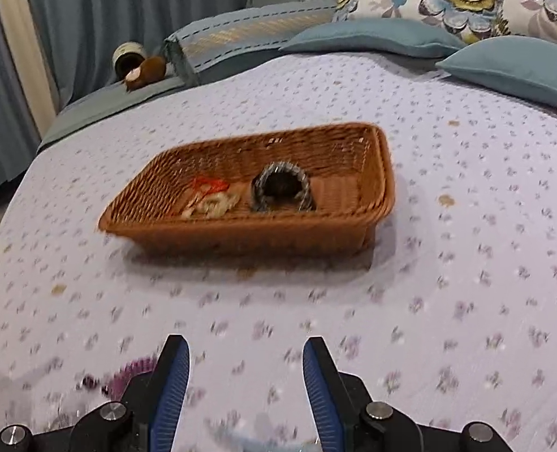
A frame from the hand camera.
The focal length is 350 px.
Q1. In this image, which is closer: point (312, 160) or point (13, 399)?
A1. point (13, 399)

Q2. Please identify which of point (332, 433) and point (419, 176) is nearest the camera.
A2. point (332, 433)

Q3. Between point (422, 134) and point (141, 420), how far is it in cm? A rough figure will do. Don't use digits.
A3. fifty-four centimetres

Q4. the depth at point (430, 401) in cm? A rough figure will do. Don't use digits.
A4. eighteen centimetres

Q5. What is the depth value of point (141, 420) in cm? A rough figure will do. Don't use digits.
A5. seven centimetres

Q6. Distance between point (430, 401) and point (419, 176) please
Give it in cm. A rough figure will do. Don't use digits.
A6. twenty-eight centimetres

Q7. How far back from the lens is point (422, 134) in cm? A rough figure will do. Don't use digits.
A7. fifty centimetres

